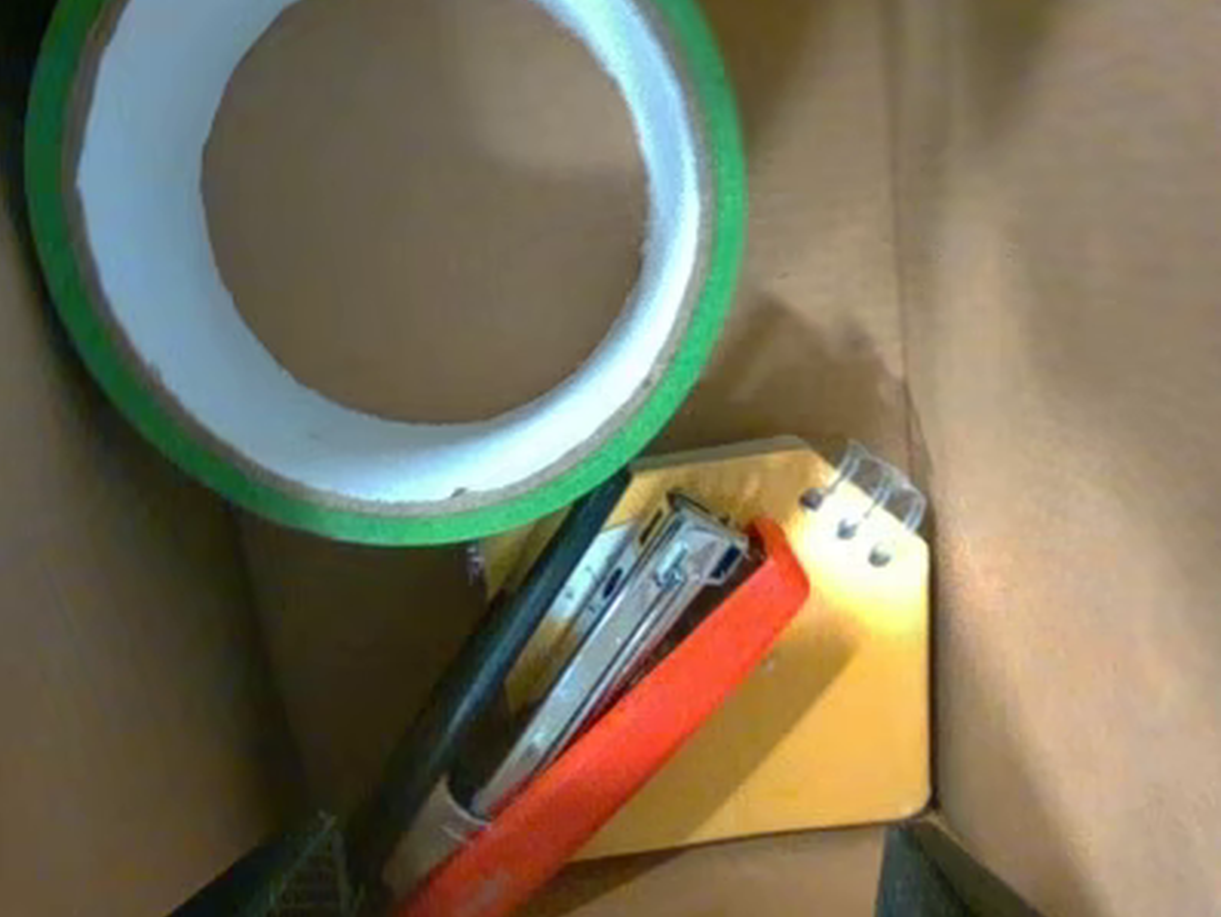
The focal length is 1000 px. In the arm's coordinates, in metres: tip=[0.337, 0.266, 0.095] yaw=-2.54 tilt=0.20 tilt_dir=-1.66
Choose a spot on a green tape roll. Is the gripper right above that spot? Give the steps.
Green tape roll: pixel (363, 479)
Where the gripper would land: (563, 592)
Offset right in the image ≈ -0.029 m
Offset up in the image ≈ 0.023 m
Image right, in the arm's axes = (cos(yaw), sin(yaw)) = (cos(-2.54), sin(-2.54)) = (-0.824, -0.566)
Image up, in the arm's axes = (-sin(yaw), cos(yaw)) = (0.566, -0.824)
Move = offset right × image right + offset up × image up = -0.029 × (-0.824, -0.566) + 0.023 × (0.566, -0.824) = (0.037, -0.003) m
Target = tip + move = (0.337, 0.266) + (0.037, -0.003) = (0.374, 0.263) m
Distance to move = √(0.037² + (-0.003)²) = 0.037 m
Lined up (within 0.02 m)? 0.037 ≥ 0.02, so no
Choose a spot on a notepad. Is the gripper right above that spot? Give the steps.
Notepad: pixel (805, 759)
Where the gripper would land: (563, 592)
Offset right in the image ≈ 0.047 m
Offset up in the image ≈ -0.042 m
Image right, in the arm's axes = (cos(yaw), sin(yaw)) = (cos(-2.54), sin(-2.54)) = (-0.824, -0.566)
Image up, in the arm's axes = (-sin(yaw), cos(yaw)) = (0.566, -0.824)
Move = offset right × image right + offset up × image up = 0.047 × (-0.824, -0.566) + (-0.042) × (0.566, -0.824) = (-0.062, 0.008) m
Target = tip + move = (0.337, 0.266) + (-0.062, 0.008) = (0.275, 0.274) m
Distance to move = √((-0.062)² + 0.008²) = 0.063 m
Lined up (within 0.02 m)? 0.063 ≥ 0.02, so no
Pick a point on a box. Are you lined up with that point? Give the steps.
Box: pixel (1173, 271)
Where the gripper would land: (563, 592)
Offset right in the image ≈ 0.065 m
Offset up in the image ≈ 0.054 m
Image right, in the arm's axes = (cos(yaw), sin(yaw)) = (cos(-2.54), sin(-2.54)) = (-0.824, -0.566)
Image up, in the arm's axes = (-sin(yaw), cos(yaw)) = (0.566, -0.824)
Move = offset right × image right + offset up × image up = 0.065 × (-0.824, -0.566) + 0.054 × (0.566, -0.824) = (-0.023, -0.081) m
Target = tip + move = (0.337, 0.266) + (-0.023, -0.081) = (0.314, 0.185) m
Distance to move = √((-0.023)² + (-0.081)²) = 0.084 m
Lined up (within 0.02 m)? 0.084 ≥ 0.02, so no
